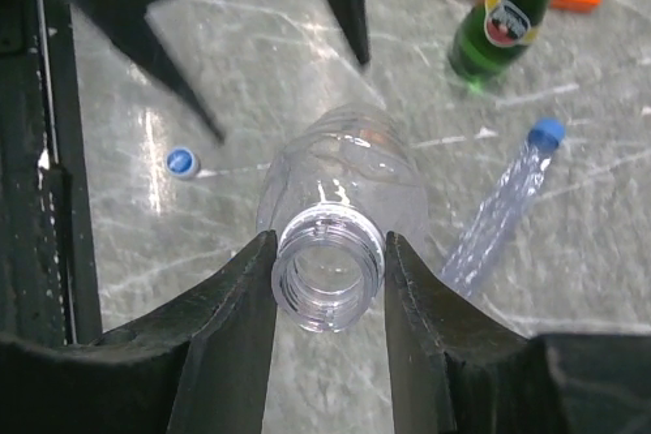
> Suppose two grippers wait at opposite side edges of the image. Which one, right or left, has the shorter reach to the blue cap at (545, 136)?
right
> If you stood opposite the camera facing the lens, which side is the blue cap at (545, 136) on, right or left?
left
